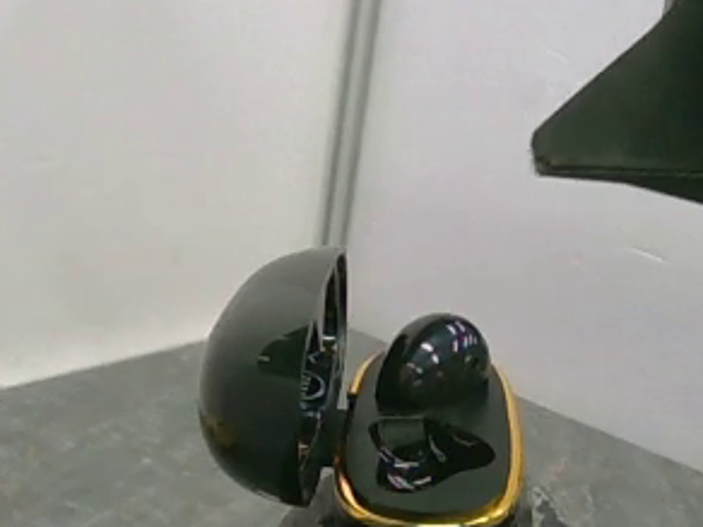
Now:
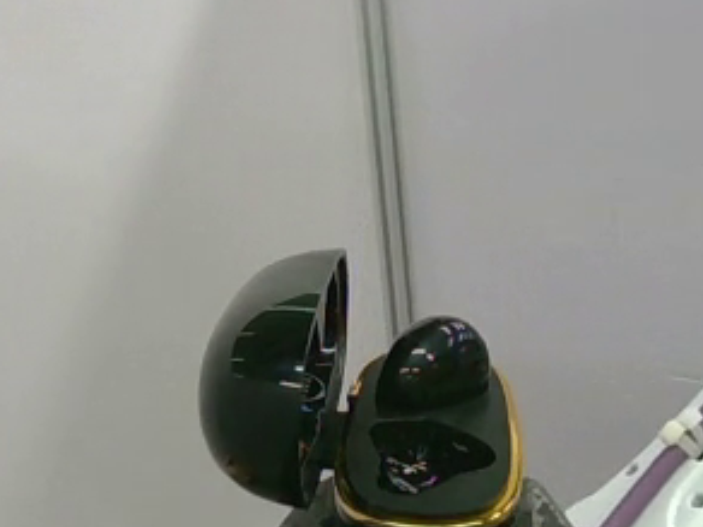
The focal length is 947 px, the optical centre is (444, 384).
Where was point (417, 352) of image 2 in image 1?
moved
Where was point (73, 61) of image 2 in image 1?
out of view
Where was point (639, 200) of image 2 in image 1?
hidden
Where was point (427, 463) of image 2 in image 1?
moved
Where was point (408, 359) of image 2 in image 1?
moved
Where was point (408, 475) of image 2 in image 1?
moved
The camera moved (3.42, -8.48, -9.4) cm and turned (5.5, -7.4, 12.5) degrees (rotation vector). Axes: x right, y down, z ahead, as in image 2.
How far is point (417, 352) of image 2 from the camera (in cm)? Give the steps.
Match in image 1: it moved, so can't triangulate
Estimated depth: about 13.0 cm
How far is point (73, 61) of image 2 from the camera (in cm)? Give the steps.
Match in image 1: out of view, so can't triangulate
Estimated depth: about 80.4 cm
